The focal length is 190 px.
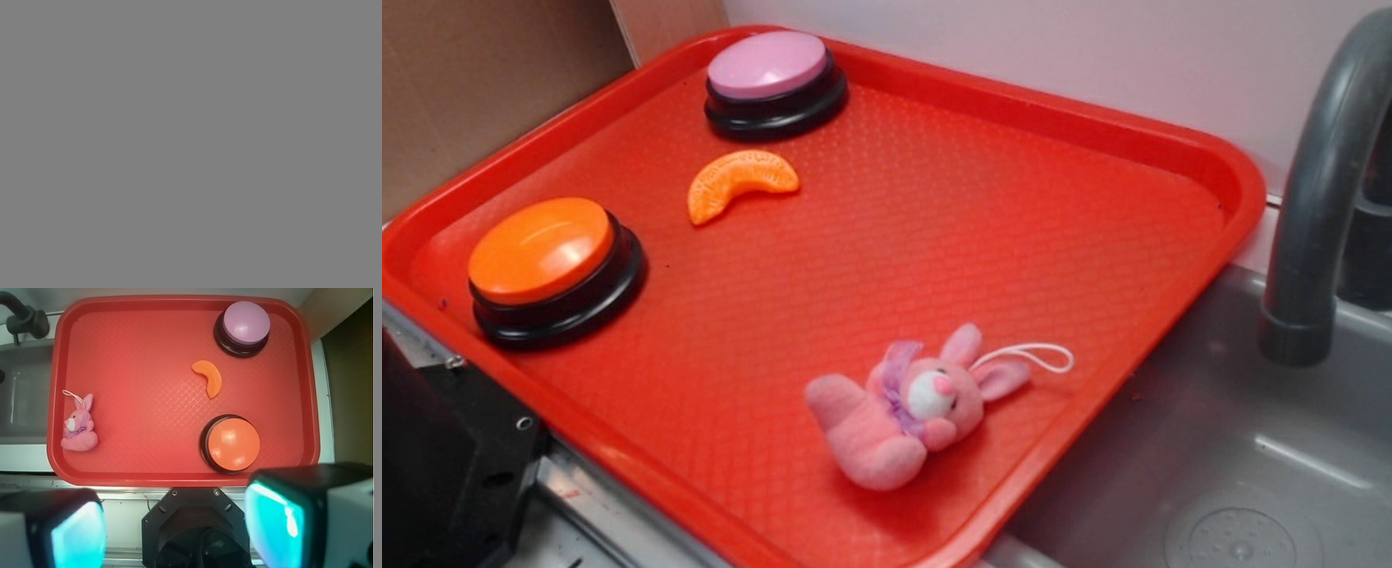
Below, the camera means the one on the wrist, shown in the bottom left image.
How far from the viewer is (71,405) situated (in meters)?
0.289

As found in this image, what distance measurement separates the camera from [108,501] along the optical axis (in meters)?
0.282

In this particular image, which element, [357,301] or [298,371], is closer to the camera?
[357,301]

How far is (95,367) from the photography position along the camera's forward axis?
29.5cm

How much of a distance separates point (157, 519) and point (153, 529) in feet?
0.042

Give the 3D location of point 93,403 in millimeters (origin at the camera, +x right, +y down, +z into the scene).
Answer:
(-128, -41, 290)

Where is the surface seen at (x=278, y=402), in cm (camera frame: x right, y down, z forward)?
(15.7, -4.5, 29.4)

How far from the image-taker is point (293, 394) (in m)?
0.295

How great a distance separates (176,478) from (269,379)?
0.210 metres

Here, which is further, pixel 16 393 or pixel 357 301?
pixel 16 393

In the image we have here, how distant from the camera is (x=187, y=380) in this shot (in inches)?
11.63

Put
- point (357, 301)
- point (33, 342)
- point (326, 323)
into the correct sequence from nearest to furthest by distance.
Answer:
point (357, 301), point (326, 323), point (33, 342)

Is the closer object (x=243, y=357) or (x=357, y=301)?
(x=357, y=301)

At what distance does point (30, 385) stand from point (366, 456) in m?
0.512

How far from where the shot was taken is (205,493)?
26.6 cm

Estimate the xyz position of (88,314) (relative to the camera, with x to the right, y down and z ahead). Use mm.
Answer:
(-145, -190, 302)

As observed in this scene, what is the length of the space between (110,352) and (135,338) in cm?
4.4

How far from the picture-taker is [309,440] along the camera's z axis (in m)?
0.280

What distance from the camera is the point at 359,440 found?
0.252 meters

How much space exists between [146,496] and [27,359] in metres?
0.296

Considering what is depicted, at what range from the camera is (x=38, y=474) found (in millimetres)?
283

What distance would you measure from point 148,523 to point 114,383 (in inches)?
8.12

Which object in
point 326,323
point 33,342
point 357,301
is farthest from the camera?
point 33,342
